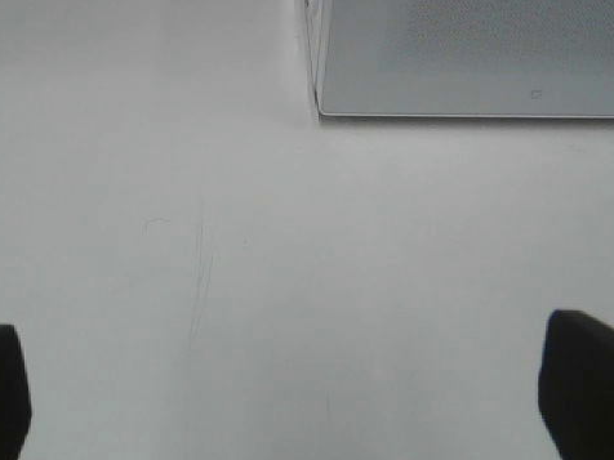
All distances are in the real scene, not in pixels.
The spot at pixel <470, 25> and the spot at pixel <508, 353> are 23 centimeters apart.
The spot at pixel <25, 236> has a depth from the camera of 44 centimeters.
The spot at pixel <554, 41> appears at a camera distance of 47 centimeters.
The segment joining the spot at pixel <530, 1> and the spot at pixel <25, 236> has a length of 39 centimeters.
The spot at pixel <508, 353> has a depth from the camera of 40 centimeters.
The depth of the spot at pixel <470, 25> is 46 centimeters.
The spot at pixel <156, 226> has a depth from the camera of 45 centimeters.
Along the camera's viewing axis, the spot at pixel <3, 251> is 43 centimeters out.
